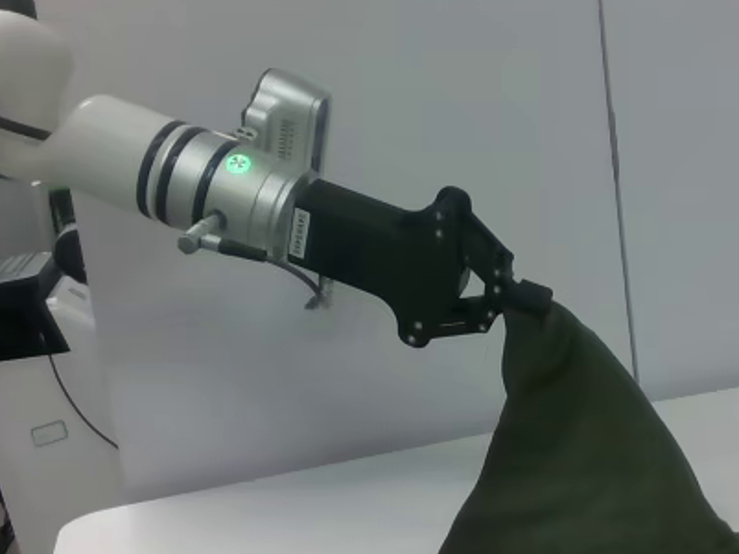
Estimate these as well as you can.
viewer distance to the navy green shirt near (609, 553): 54.9 cm
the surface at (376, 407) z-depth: 87.5 cm
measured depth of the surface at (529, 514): 57.3 cm
